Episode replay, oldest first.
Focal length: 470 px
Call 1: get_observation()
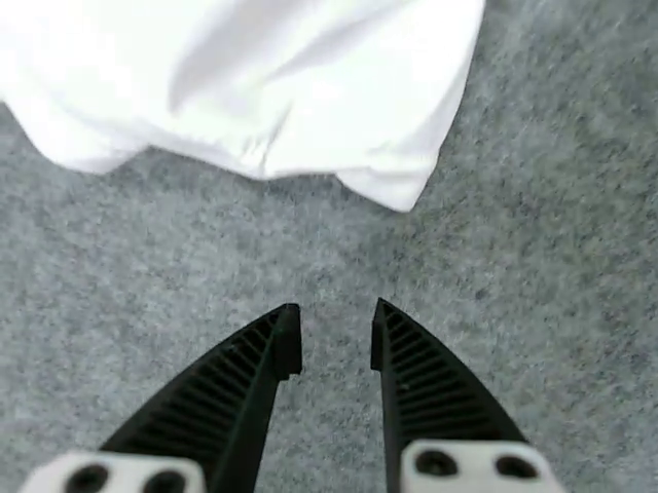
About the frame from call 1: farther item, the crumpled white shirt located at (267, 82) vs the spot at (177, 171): spot at (177, 171)
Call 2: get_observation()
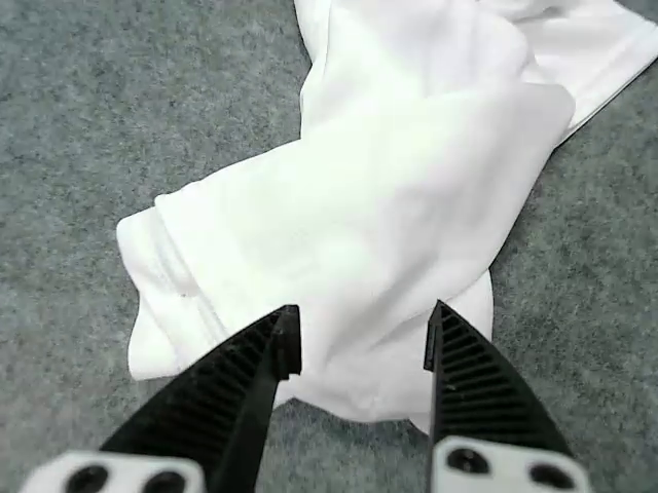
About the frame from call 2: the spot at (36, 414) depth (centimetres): 21
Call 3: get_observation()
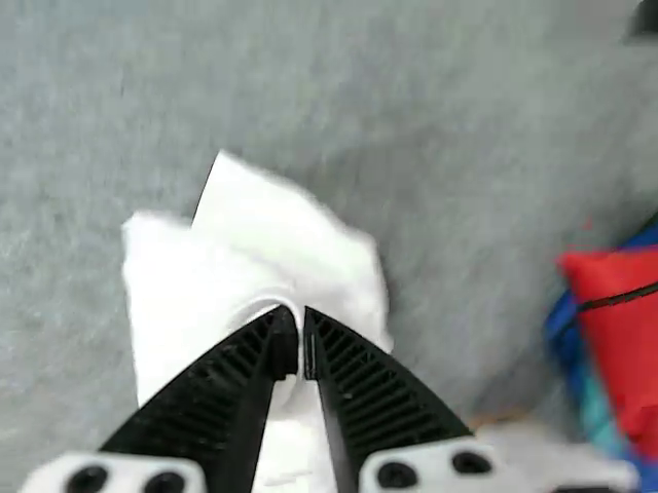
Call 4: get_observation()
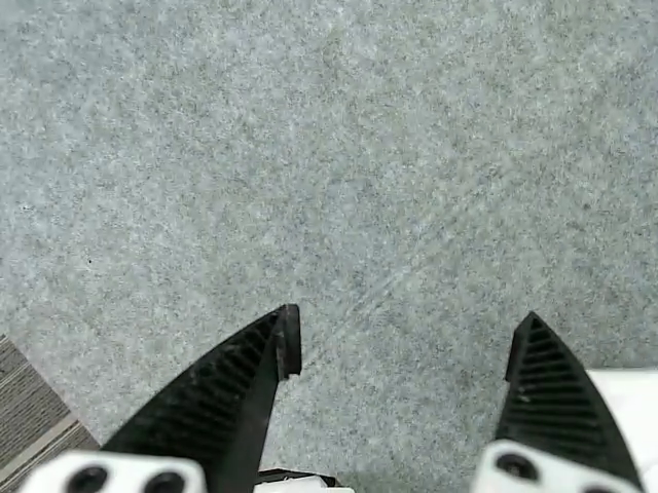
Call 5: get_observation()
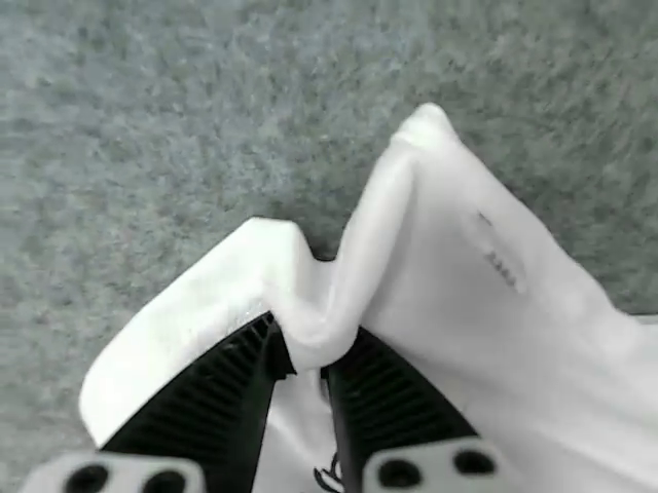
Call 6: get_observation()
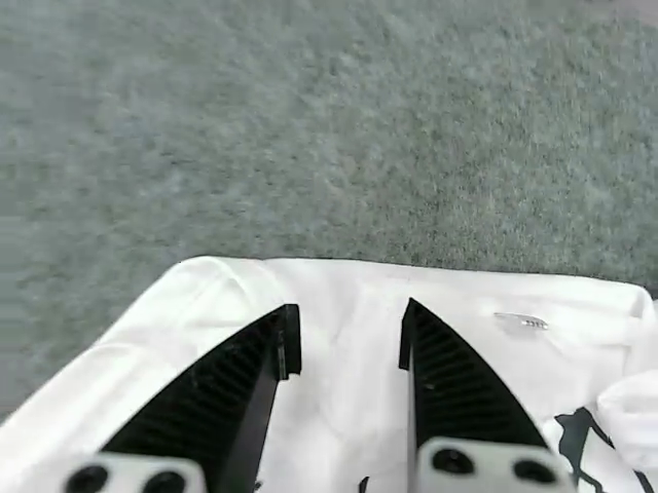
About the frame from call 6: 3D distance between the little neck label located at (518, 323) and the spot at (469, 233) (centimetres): 4
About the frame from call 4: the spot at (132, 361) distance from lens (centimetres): 28
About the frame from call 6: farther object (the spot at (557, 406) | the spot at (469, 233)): spot at (469, 233)
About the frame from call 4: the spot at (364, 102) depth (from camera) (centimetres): 28
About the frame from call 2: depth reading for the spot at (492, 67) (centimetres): 23
